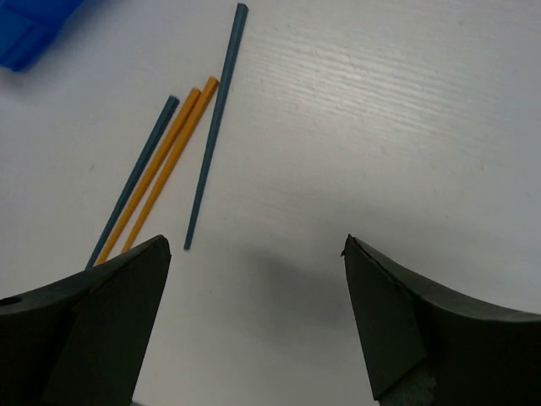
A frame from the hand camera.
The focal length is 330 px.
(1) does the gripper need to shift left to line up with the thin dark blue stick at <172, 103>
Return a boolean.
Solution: true
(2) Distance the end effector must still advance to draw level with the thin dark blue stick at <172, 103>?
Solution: 5.4 in
